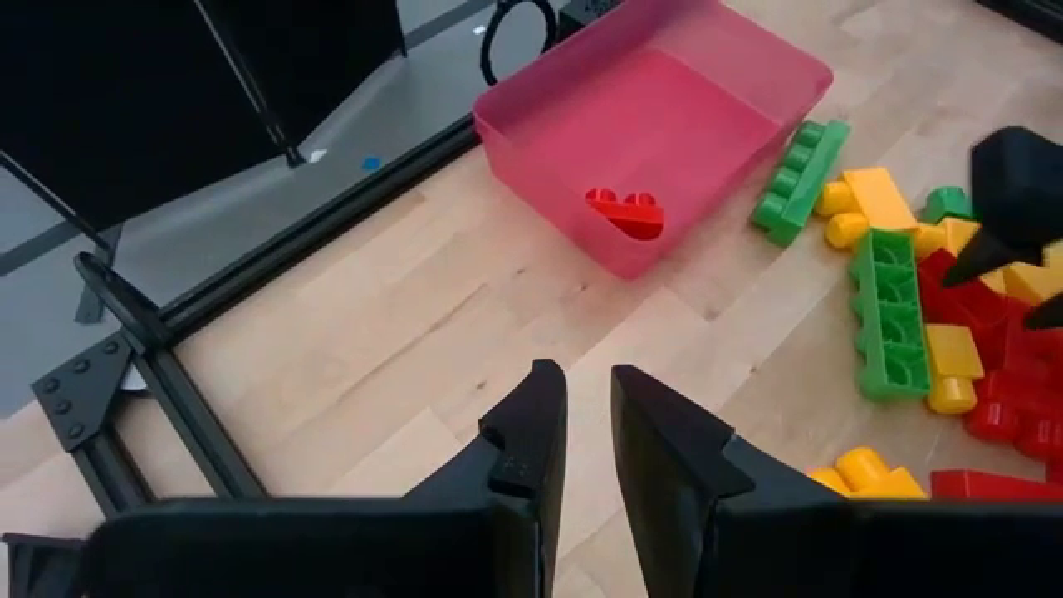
Determine whether the yellow brick located at (x=950, y=339) is wider than 1 centimetre. Yes or no?
Answer:
Yes.
Not the length, the width: how wide is the green block located at (x=799, y=180)?
Answer:
~3.8 centimetres.
For this photo, is the green block located at (x=799, y=180) or the yellow brick located at (x=950, y=339) closer to the camera?
Answer:
The yellow brick.
Estimate the true distance between the yellow brick located at (x=950, y=339) and the red block located at (x=960, y=484).
Answer:
~9.8 centimetres.
